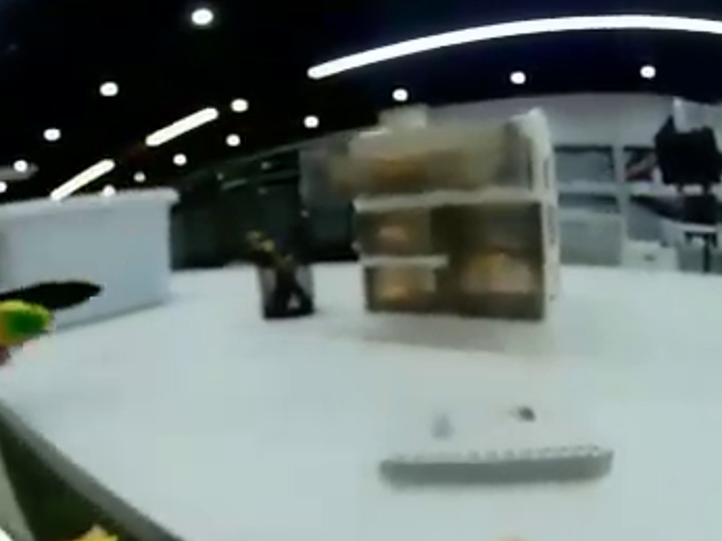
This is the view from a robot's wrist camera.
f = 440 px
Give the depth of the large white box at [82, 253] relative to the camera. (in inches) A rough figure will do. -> 28
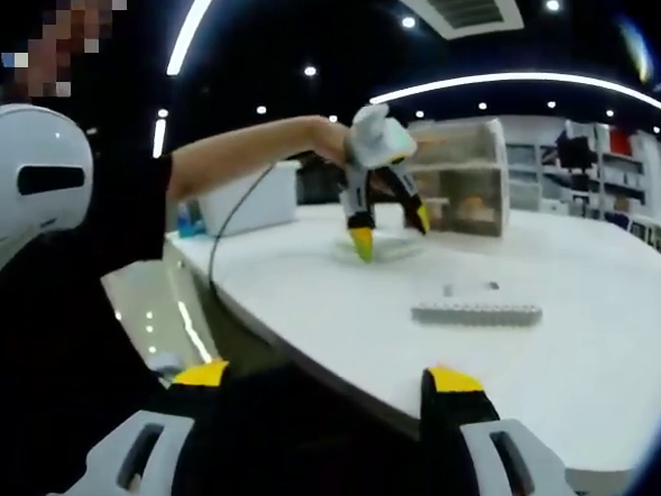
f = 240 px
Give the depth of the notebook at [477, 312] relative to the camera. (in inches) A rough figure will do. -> 6
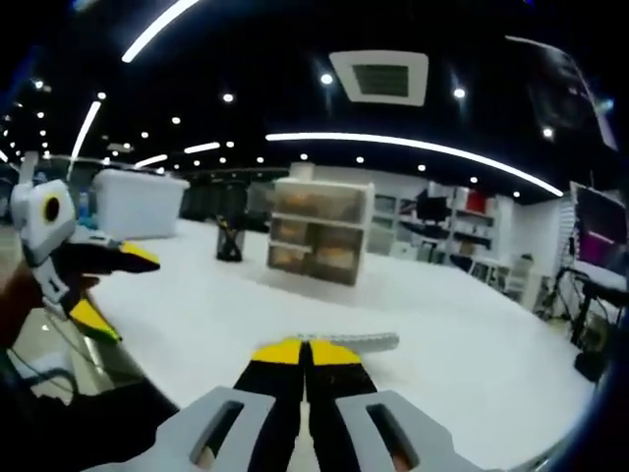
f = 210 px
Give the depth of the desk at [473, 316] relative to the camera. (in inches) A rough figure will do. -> 13
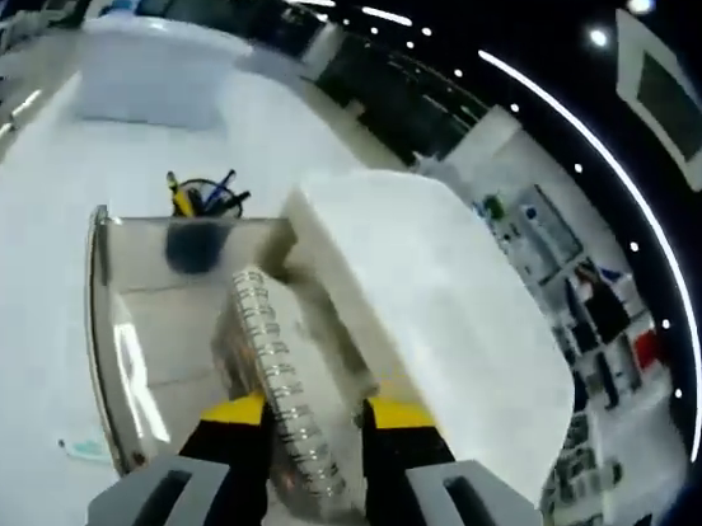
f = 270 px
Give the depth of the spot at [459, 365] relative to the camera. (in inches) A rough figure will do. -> 5
